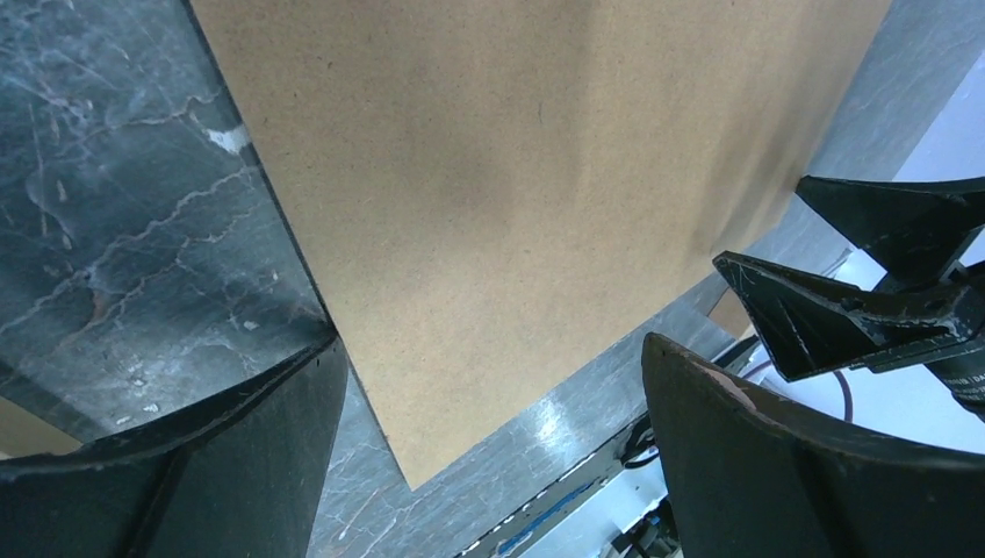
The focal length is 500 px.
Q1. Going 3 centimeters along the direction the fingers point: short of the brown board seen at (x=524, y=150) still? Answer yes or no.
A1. yes

